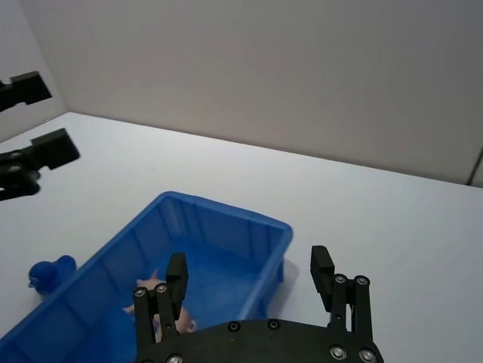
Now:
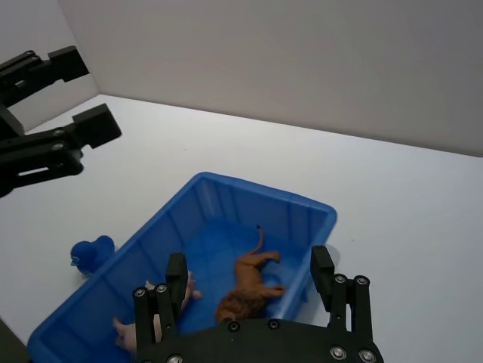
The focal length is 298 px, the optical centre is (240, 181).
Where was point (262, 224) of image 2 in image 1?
[225, 241]
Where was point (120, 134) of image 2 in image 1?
[79, 156]
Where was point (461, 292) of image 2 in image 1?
[405, 301]
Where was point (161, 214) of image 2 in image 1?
[125, 232]
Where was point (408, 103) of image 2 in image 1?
[361, 129]
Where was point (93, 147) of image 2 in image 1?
[51, 169]
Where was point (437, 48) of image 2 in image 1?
[382, 81]
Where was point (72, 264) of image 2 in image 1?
[30, 285]
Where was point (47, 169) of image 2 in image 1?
[3, 189]
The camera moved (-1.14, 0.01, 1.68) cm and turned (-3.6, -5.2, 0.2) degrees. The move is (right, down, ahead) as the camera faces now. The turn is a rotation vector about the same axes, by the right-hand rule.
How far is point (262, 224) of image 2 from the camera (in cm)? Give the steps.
In image 1: (225, 241)
Lens distortion: small
Without the rotation = (225, 241) rotated by (3.6, 5.2, -0.2) degrees = (252, 222)
Parallax in x = 252 − 262 = -10 px
Pixels from centre = 252 − 240 = 12 px
Depth = (focal length × move right − pixels from centre × move ahead) ÷ parallax = (298 × (-1.14) − 12 × 1.68) ÷ (-10) = (-339.72 − 20.16) ÷ (-10) = -359.88 ÷ (-10) = 36.0 cm
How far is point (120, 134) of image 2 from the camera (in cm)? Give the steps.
In image 1: (79, 156)
Lens distortion: small
Without the rotation = (79, 156) rotated by (3.6, 5.2, -0.2) degrees = (111, 139)
Parallax in x = 111 − 120 = -9 px, too small to triangulate
Depth ≈ 16.2 cm
